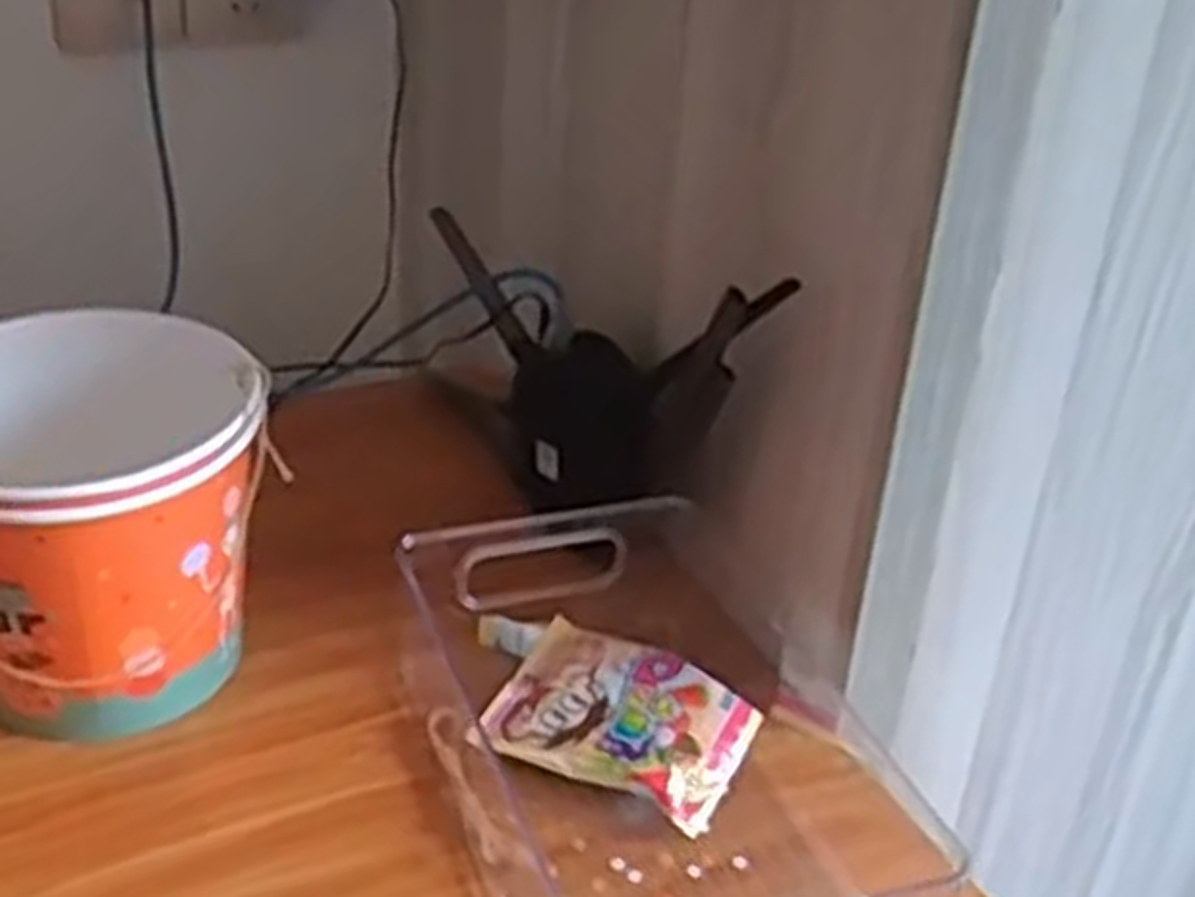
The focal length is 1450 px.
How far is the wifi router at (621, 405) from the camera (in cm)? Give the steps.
Edges: (468, 281), (800, 281)
Real size ≈ 18.2 cm
Size in the image = 800 − 468 = 332 px
Depth = focal length × real size ÷ size in the image = 1450 × 18.2 ÷ 332 = 79.5 cm
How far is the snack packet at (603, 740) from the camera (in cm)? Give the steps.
Edges: (480, 630), (749, 750)
Real size ≈ 13.4 cm
Size in the image = √((749 − 480)² + (750 − 630)²) = 295 px
Depth = focal length × real size ÷ size in the image = 1450 × 13.4 ÷ 295 = 65.9 cm
